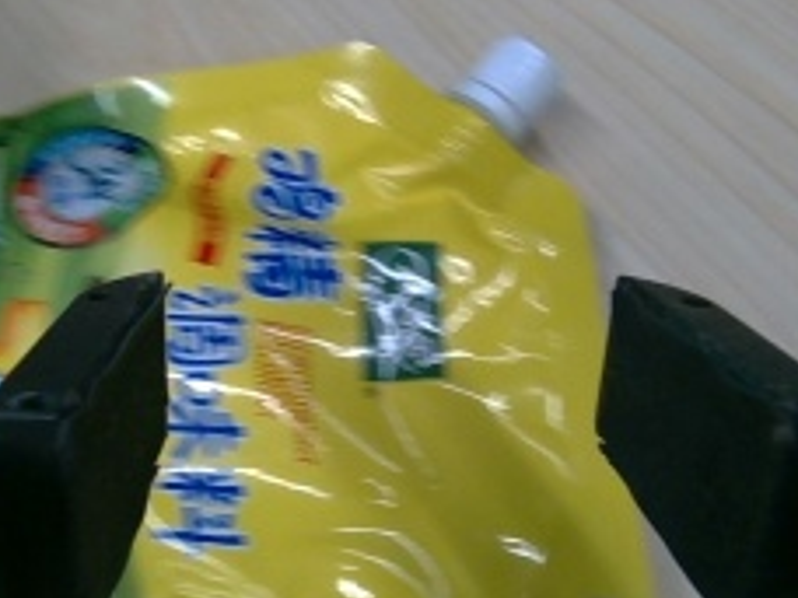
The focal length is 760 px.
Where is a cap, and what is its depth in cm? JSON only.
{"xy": [509, 75], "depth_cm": 20.5}
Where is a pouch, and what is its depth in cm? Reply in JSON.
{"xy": [323, 305], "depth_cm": 17.4}
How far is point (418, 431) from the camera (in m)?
0.165
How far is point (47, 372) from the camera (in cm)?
7.5
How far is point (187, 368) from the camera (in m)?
0.171
